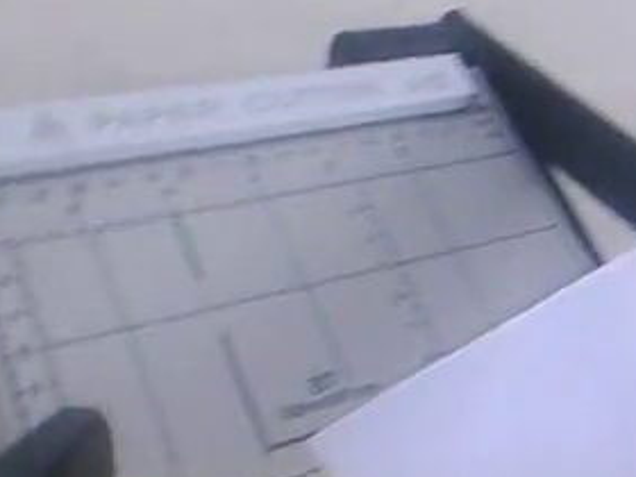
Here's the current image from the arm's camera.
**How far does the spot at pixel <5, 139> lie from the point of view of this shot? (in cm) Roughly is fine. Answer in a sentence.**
Along the camera's viewing axis, the spot at pixel <5, 139> is 30cm out.

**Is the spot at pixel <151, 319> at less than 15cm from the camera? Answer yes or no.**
No

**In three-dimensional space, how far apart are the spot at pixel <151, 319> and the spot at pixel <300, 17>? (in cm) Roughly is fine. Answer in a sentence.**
Between the spot at pixel <151, 319> and the spot at pixel <300, 17>, the distance is 18cm.

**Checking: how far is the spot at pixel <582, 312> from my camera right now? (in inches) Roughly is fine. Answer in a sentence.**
The depth of the spot at pixel <582, 312> is 13in.

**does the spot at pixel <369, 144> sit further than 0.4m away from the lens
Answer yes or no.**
No

